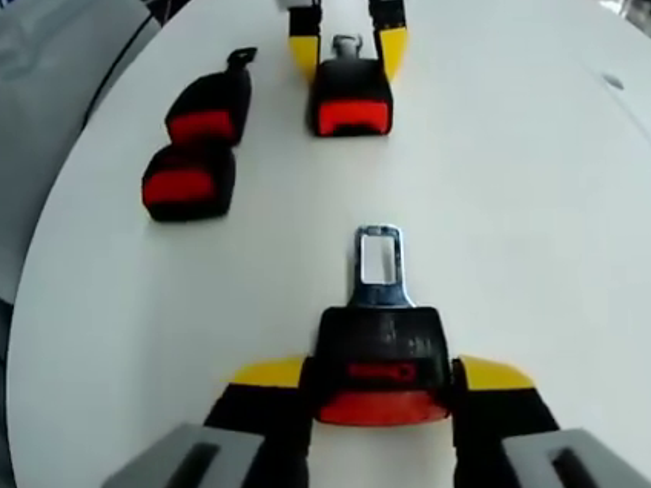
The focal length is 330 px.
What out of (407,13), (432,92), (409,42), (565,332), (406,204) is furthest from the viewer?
(407,13)

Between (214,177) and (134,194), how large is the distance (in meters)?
0.08

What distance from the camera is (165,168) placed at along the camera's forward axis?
15.6cm

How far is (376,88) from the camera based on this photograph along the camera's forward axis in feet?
0.60

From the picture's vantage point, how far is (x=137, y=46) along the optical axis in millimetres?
347

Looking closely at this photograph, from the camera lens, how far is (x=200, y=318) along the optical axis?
149mm

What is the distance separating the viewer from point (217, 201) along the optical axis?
16.3 centimetres

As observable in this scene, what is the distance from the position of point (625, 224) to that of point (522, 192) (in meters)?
0.09

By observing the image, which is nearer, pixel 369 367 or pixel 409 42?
pixel 369 367

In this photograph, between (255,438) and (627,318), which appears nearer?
(255,438)

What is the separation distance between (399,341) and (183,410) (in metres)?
0.10

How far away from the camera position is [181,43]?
1.054 ft

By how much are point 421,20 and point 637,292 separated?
36.6cm

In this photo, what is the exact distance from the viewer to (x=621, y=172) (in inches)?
6.86

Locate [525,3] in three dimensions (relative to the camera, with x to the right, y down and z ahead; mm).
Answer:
(360, -446, 391)

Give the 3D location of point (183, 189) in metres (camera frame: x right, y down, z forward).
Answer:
(-0.075, -0.027, 0.156)

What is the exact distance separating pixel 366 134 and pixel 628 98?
1.157 feet

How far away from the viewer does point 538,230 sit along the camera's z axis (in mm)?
157

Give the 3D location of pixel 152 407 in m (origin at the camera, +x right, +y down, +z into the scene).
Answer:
(-0.085, 0.079, 0.126)

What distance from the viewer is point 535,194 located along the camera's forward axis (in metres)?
0.17

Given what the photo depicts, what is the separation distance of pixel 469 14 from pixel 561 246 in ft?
1.21

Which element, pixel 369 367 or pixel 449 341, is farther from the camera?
pixel 449 341

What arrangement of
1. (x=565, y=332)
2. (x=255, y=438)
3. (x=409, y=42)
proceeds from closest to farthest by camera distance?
(x=255, y=438), (x=565, y=332), (x=409, y=42)
